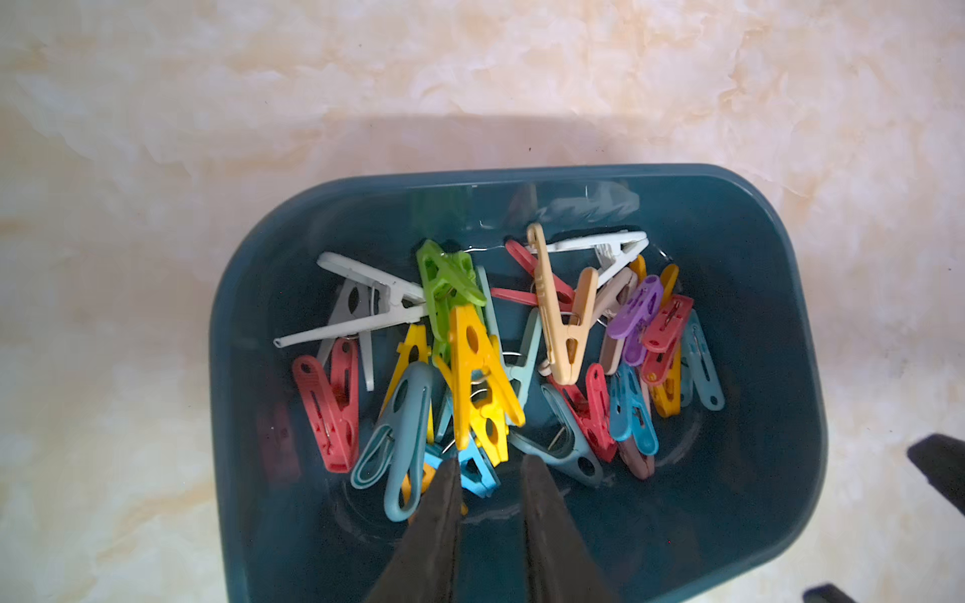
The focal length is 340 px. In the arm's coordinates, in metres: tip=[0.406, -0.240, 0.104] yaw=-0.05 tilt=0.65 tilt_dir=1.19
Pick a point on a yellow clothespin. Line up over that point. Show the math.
Yellow clothespin: at (475, 376)
Going straight down, the gripper lands at: (452, 430)
Gap right in the image ~ 0.011 m
Gap up in the image ~ 0.023 m
Image right, in the arm's axes = (cos(yaw), sin(yaw)) = (cos(-0.05), sin(-0.05)) = (0.999, -0.050)
Image up, in the arm's axes = (-sin(yaw), cos(yaw)) = (0.050, 0.999)
Move = gap right * image right + gap up * image up = 0.011 * (0.999, -0.050) + 0.023 * (0.050, 0.999) = (0.012, 0.022) m
Target = tip + move = (0.406, -0.240) + (0.012, 0.022) = (0.418, -0.218) m
Length of the move = sqrt(0.012**2 + 0.022**2) = 0.025 m
Lined up to begin with (within 0.02 m)? 0.025 >= 0.02, so no
